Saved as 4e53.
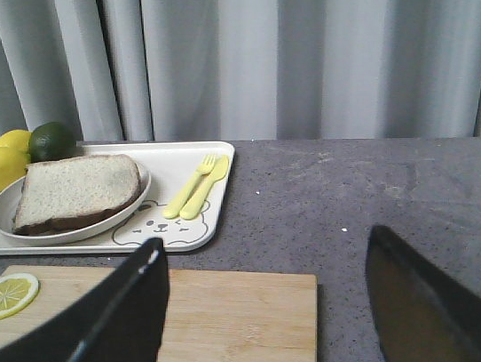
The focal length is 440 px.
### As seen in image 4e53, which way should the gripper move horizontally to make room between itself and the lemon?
Right

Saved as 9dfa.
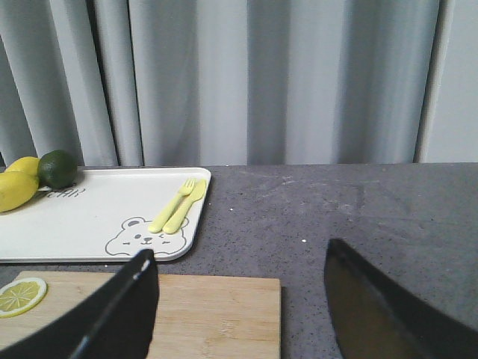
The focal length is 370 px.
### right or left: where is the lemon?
Left

